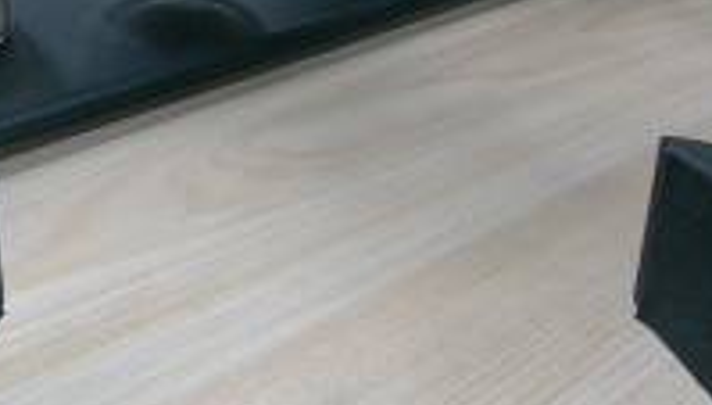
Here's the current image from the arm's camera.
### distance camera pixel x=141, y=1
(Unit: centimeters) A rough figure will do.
Around 30 cm.

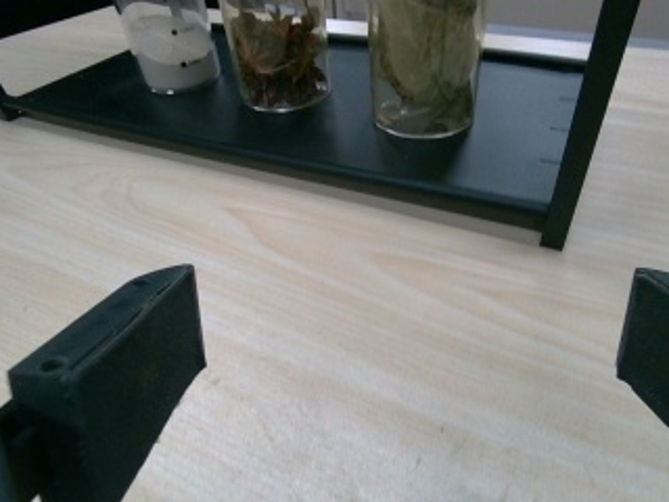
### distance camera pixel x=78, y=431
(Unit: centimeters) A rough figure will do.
Around 6 cm.

